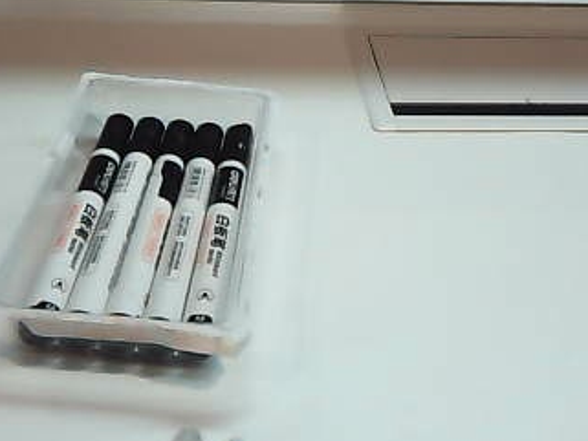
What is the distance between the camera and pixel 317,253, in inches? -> Roughly 15.3 inches from the viewpoint.
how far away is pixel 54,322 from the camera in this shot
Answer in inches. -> About 12.1 inches from the camera.
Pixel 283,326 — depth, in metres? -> It's about 0.355 metres away.
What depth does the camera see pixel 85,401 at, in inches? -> About 12.6 inches from the camera.
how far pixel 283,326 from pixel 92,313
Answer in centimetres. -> I'd say 8.4 centimetres.
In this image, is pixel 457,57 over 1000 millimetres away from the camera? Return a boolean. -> False
